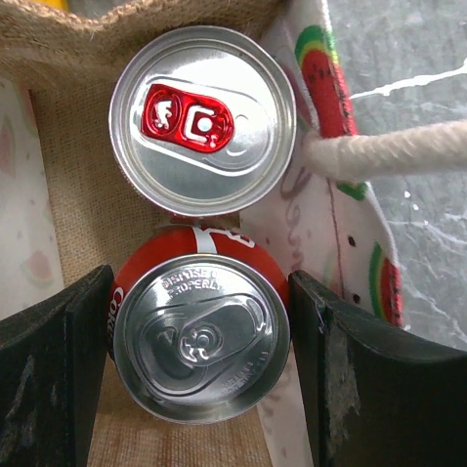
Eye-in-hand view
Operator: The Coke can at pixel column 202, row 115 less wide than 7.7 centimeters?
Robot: yes
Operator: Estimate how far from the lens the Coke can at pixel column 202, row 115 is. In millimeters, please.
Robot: Approximately 103 millimeters.
